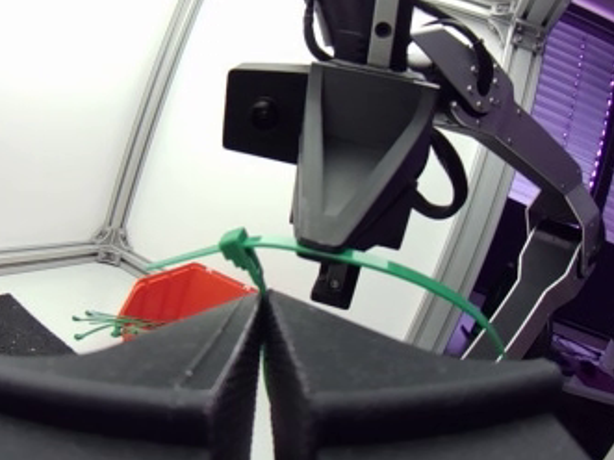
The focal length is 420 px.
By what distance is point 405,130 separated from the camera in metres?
0.136

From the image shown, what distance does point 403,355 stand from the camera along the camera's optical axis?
0.188 feet

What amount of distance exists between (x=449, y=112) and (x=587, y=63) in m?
2.670

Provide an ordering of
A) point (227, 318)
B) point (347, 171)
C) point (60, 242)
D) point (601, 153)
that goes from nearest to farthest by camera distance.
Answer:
point (227, 318)
point (347, 171)
point (60, 242)
point (601, 153)

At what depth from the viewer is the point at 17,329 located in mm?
492

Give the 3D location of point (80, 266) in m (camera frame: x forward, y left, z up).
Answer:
(0.825, 0.491, -0.089)

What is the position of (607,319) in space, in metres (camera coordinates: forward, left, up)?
(1.519, -1.362, -0.438)

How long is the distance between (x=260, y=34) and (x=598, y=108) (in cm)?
236.6

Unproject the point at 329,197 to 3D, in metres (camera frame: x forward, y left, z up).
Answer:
(0.116, -0.006, 0.009)

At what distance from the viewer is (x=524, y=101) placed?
0.672 m

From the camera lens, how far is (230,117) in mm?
203

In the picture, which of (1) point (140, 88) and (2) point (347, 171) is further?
(1) point (140, 88)

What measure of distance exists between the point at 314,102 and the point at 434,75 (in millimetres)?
147

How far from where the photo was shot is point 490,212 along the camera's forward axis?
70.6 centimetres

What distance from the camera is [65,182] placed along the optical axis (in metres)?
0.758

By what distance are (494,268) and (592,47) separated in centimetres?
172.5

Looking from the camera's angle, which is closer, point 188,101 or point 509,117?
point 509,117

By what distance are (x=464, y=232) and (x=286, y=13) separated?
572 millimetres

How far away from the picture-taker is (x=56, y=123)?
0.676 m

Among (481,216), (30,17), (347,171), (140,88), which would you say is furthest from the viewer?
(140,88)

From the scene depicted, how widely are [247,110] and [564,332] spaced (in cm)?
189.5

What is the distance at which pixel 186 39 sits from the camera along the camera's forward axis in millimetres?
867

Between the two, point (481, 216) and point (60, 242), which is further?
point (60, 242)
